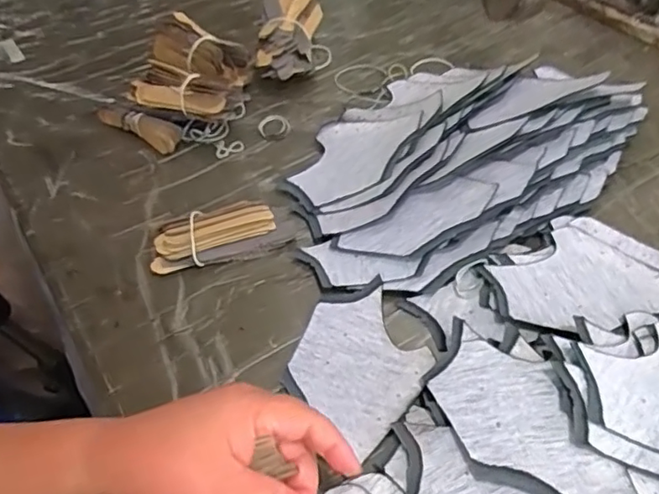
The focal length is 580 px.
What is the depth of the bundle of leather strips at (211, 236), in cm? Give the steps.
Endpoints: (149, 265), (271, 209)
Actual size ≈ 11.6 cm
Size in the image = √((271 − 149)² + (265 − 209)²) = 134 px
Distance = focal length × actual size / size in the image = 580 × 11.6 / 134 = 50.2 cm
